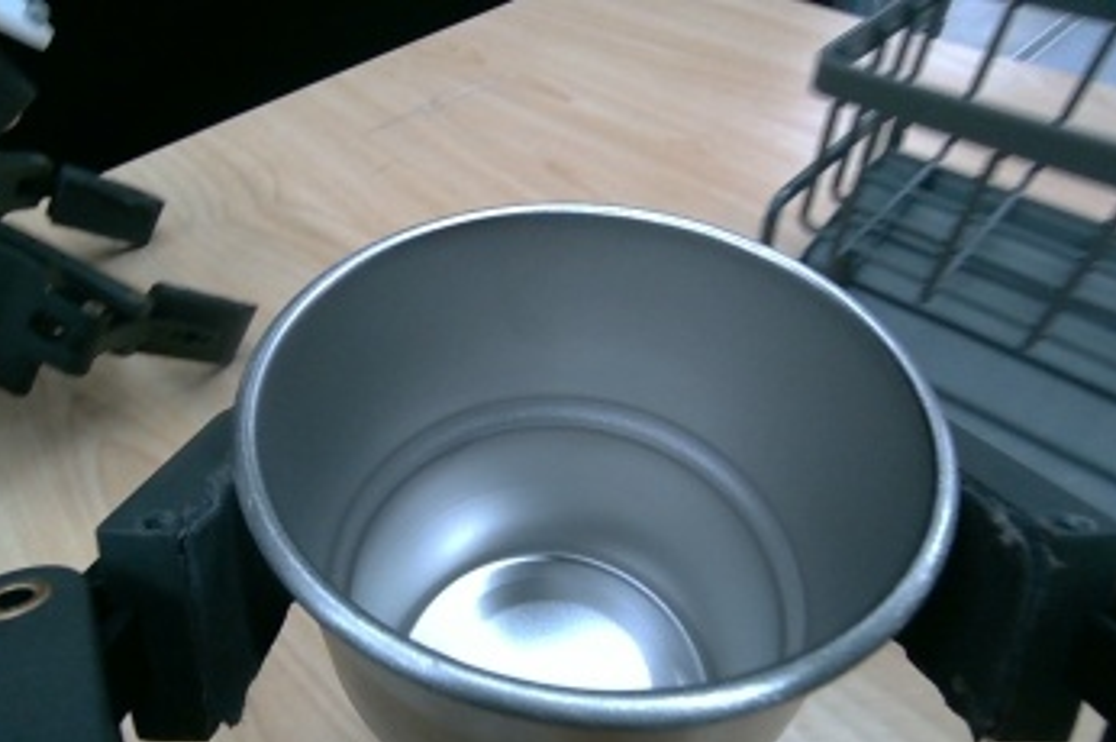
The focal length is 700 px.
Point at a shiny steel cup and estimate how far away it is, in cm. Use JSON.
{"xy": [588, 485], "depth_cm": 12.6}
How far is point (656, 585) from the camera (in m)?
0.13
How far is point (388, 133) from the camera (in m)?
0.36
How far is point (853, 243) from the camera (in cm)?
22.6
